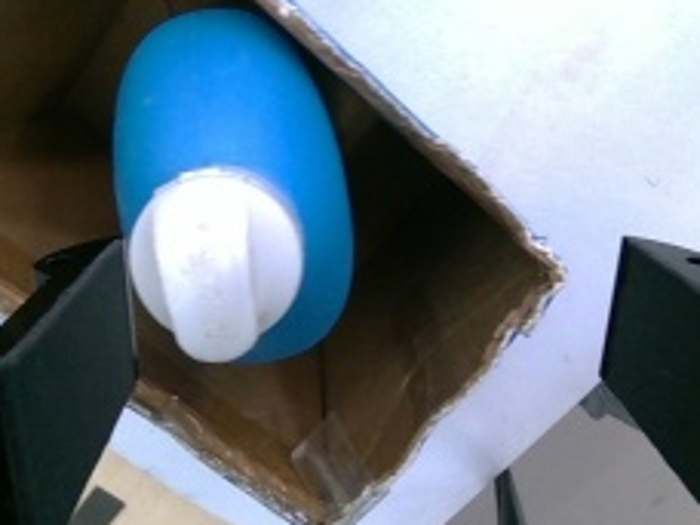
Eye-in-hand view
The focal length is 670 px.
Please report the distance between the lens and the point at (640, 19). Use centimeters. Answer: 30.1 centimeters.
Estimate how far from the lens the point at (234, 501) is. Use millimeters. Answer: The camera is 372 millimeters from the point at (234, 501).
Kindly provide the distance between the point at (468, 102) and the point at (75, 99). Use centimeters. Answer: approx 17.6 centimeters
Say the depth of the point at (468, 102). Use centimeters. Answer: 30.8 centimeters.
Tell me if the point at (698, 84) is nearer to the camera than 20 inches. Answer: Yes.
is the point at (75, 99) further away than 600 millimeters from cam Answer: No.
